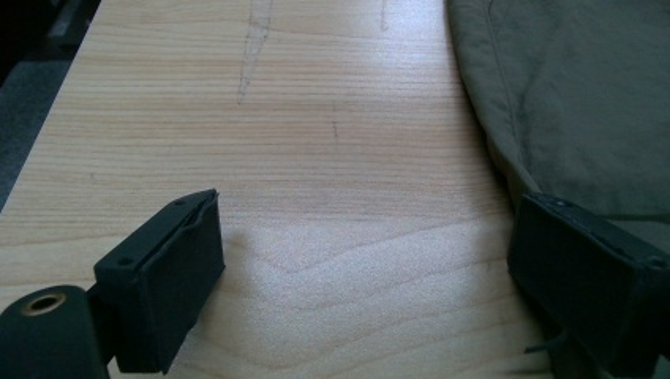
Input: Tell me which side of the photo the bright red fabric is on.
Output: The fabric is on the right side, but it is a dull olive green rather than bright red.
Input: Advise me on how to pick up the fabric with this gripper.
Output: Pinch a fold and lift gently.
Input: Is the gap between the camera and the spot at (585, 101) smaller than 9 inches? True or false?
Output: true
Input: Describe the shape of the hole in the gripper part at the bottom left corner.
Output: The hole is round.
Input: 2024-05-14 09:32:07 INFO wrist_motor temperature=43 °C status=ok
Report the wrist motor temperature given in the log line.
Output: The wrist motor temperature is 43 °C.
